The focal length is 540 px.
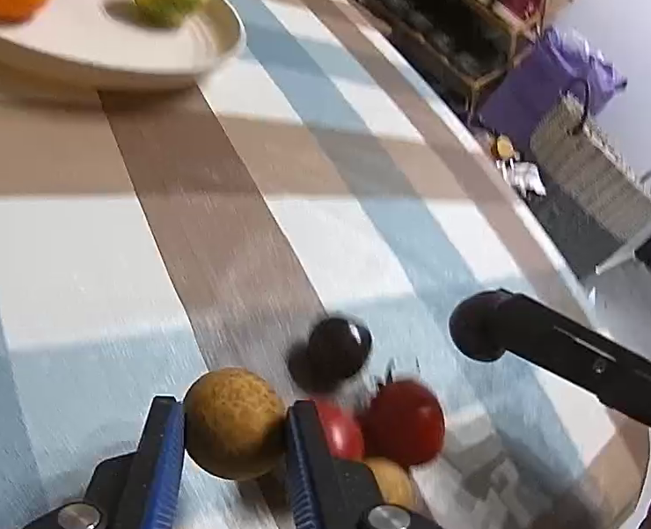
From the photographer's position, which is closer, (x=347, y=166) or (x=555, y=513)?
(x=555, y=513)

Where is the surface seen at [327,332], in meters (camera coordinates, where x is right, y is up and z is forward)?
(0.001, -0.025, 0.199)

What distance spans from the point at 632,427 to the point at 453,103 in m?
1.55

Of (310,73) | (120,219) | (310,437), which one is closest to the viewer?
(310,437)

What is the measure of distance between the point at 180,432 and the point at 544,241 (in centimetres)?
39.1

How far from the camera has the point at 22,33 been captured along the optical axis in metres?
0.24

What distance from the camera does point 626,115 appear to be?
156.5 centimetres

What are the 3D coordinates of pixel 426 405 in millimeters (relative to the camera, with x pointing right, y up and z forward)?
(38, -51, 192)

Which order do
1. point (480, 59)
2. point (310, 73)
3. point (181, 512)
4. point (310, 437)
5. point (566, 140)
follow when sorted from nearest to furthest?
point (310, 437) → point (181, 512) → point (310, 73) → point (566, 140) → point (480, 59)

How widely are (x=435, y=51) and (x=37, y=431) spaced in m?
1.75

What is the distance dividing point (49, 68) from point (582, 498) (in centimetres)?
34.7

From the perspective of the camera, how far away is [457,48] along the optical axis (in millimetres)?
1657

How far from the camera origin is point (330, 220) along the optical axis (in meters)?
0.28

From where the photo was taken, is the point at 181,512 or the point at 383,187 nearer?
the point at 181,512

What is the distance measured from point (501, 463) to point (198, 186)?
19.2cm

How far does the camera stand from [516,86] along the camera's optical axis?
57.61 inches

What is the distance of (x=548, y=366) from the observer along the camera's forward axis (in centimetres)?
17.2

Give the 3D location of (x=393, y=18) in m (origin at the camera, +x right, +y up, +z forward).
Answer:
(0.257, 0.835, 1.715)

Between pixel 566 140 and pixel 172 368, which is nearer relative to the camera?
pixel 172 368

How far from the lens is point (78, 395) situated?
14.9 centimetres

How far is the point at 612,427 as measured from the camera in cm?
32.0

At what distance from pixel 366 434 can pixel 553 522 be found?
4.93 inches

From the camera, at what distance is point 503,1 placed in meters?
1.47
